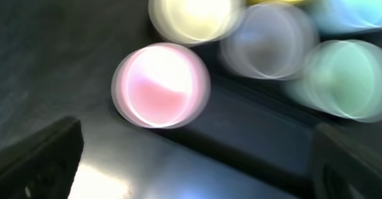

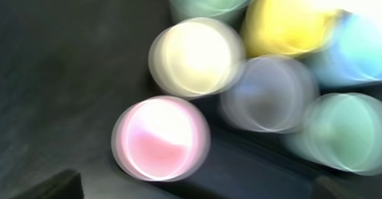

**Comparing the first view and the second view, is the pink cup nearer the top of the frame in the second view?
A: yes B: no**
B

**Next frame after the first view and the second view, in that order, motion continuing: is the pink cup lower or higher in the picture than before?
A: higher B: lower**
B

